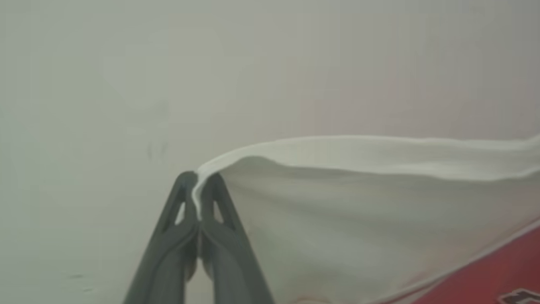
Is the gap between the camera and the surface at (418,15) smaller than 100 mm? No.
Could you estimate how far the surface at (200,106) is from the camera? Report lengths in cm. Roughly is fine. 26 cm.
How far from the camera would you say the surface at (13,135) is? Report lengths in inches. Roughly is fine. 9 in.
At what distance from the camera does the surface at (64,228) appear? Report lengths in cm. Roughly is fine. 26 cm.
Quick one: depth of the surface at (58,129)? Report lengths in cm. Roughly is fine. 24 cm.
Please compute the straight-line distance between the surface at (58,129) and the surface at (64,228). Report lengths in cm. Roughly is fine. 9 cm.
